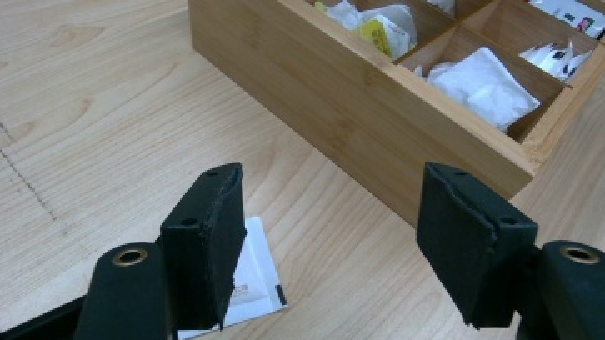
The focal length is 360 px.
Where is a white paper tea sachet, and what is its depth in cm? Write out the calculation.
Pixel: (475, 79)
Edges: (456, 63), (529, 113)
Span in the image = √((529 - 456)² + (113 - 63)²) = 88 px
Physical span ≈ 4.3 cm
Depth = focal length · physical span / span in the image = 360 · 4.3 / 88 = 17.6 cm
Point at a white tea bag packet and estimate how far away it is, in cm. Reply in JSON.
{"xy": [257, 299], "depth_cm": 17.3}
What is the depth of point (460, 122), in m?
0.157
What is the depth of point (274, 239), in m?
0.193
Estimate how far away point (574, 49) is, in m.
0.231
